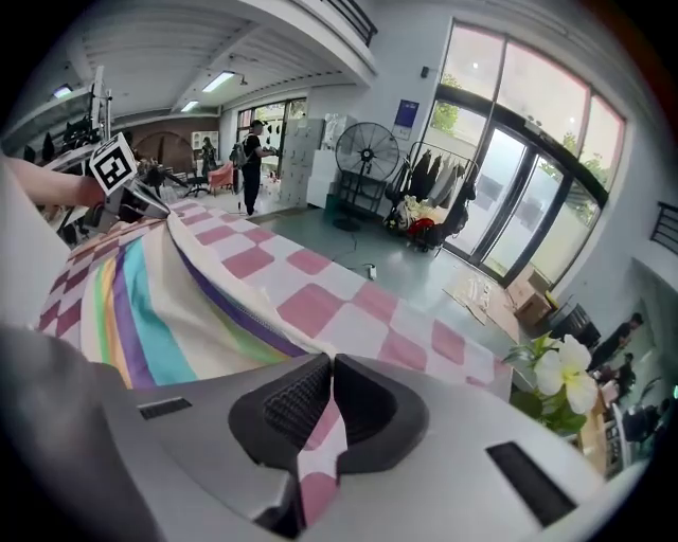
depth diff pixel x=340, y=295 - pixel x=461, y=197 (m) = -1.67
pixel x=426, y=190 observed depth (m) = 2.02
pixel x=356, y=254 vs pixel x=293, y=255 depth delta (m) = 1.50
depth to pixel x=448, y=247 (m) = 2.58
